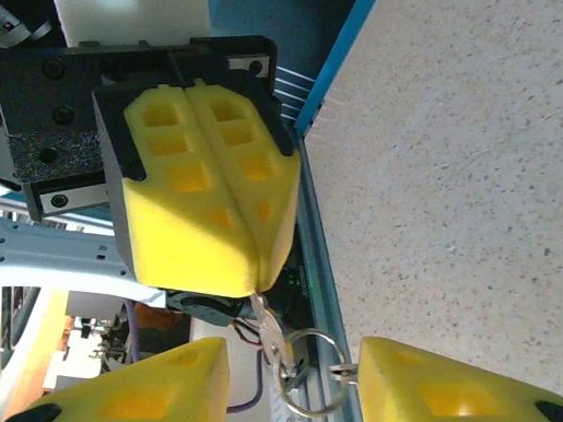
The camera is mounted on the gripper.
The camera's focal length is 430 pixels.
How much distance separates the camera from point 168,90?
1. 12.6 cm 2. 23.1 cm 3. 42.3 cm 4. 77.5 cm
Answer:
1
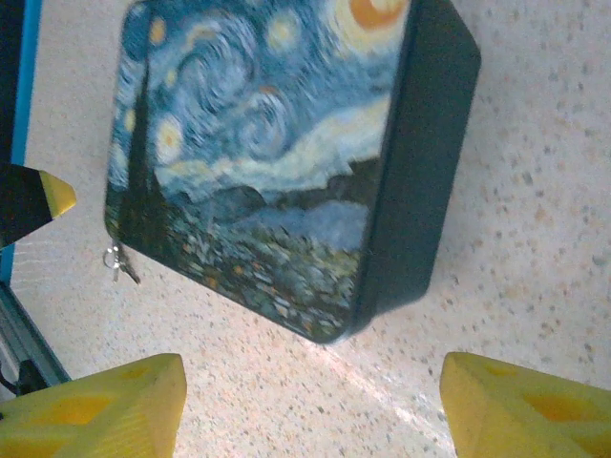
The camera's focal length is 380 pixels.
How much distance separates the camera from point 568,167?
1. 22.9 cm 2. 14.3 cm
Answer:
2
